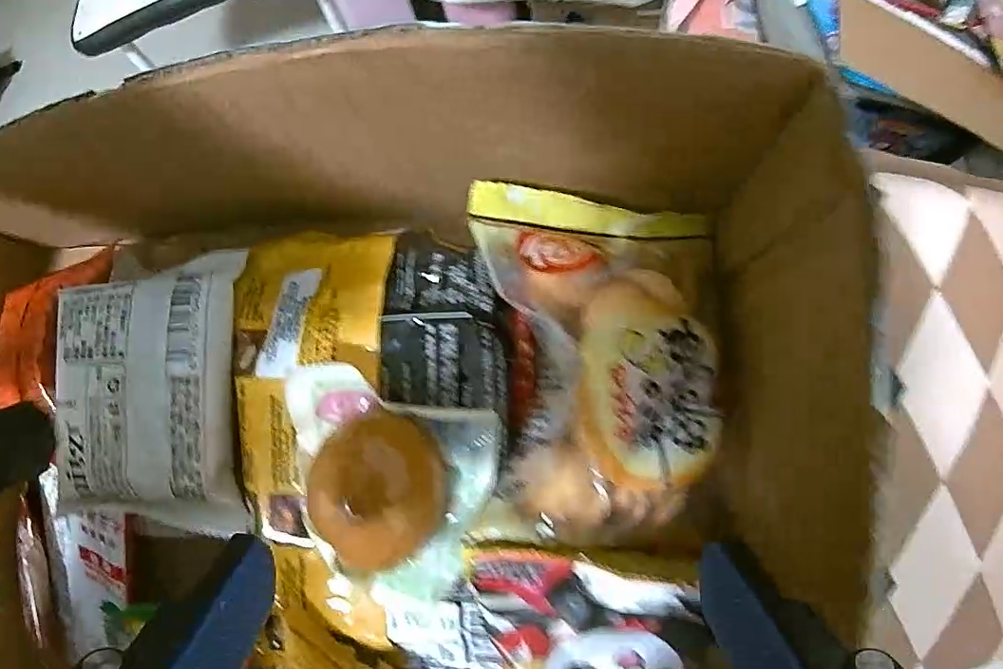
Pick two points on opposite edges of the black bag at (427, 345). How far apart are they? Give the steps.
Actual size ~ 3.7 cm
Opposite edges: (379, 344), (509, 348)
Size in pixels = sqrt((509 - 379)**2 + (348 - 344)**2) = 130 px
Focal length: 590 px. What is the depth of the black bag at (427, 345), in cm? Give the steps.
Distance = focal length * actual size / size in pixels = 590 * 3.7 / 130 = 16.8 cm
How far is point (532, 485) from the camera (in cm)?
15.1
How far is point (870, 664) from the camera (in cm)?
6.7
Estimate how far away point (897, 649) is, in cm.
18.3
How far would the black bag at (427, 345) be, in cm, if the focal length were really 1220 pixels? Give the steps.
Distance = focal length * actual size / size in pixels = 1220 * 3.7 / 130 = 34.7 cm
